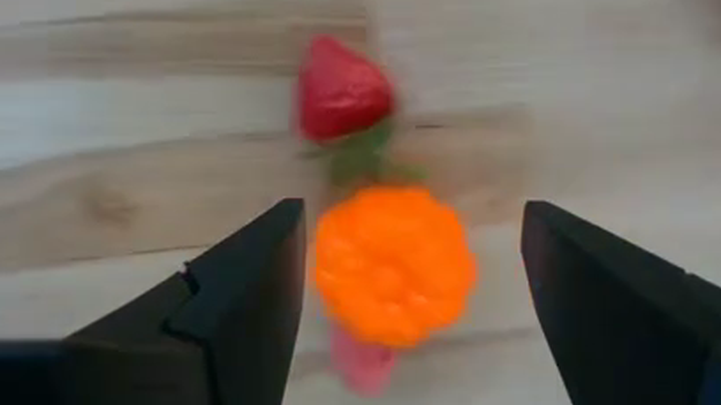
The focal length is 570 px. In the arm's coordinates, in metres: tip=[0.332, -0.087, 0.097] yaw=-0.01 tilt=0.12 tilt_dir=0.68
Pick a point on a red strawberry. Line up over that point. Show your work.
Red strawberry: at (338, 87)
Going straight down, the gripper lands at: (376, 127)
Offset right in the picture ≈ -0.012 m
Offset up in the picture ≈ 0.013 m
Picture right, in the arm's axes = (cos(yaw), sin(yaw)) = (cos(-0.01), sin(-0.01)) = (1.000, -0.010)
Picture up, in the arm's axes = (-sin(yaw), cos(yaw)) = (0.010, 1.000)
Move = offset right × picture right + offset up × picture up = -0.012 × (1.000, -0.010) + 0.013 × (0.010, 1.000) = (-0.012, 0.013) m
New position = tip + move = (0.332, -0.087) + (-0.012, 0.013) = (0.320, -0.074) m
Length of the move = √((-0.012)² + 0.013²) = 0.018 m
Lined up before the move (within 0.02 m)? 0.018 < 0.02, so yes
